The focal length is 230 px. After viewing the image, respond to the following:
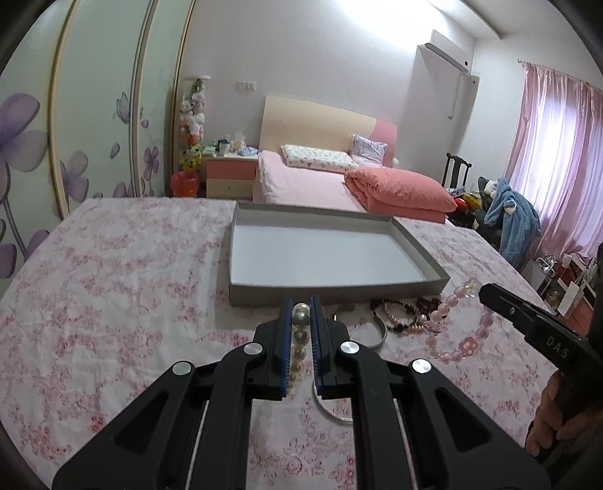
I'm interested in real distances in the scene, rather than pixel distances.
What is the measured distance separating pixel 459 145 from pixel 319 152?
2.189m

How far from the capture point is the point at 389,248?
42.7cm

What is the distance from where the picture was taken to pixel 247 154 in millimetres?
1935

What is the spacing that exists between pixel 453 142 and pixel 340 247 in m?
3.348

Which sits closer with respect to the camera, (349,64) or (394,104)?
(349,64)

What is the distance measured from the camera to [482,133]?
2062mm

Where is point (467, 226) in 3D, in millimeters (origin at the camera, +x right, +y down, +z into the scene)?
(1969, -221, 2227)

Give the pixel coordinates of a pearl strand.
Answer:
(299, 332)

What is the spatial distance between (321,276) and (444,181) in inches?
107.01

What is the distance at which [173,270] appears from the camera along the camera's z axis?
273 millimetres

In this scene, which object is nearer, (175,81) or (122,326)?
(122,326)

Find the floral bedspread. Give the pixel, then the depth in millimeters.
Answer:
(112,271), 239 millimeters

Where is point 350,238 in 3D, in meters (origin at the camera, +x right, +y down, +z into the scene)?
(0.093, -0.012, 0.427)

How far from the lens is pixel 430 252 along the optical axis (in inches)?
17.72

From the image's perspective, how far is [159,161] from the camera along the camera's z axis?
165.3 centimetres

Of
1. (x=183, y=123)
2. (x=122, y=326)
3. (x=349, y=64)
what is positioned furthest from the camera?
(x=349, y=64)

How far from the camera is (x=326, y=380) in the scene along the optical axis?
6.4 centimetres

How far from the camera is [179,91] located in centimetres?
157.9

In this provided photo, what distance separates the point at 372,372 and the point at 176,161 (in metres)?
2.417
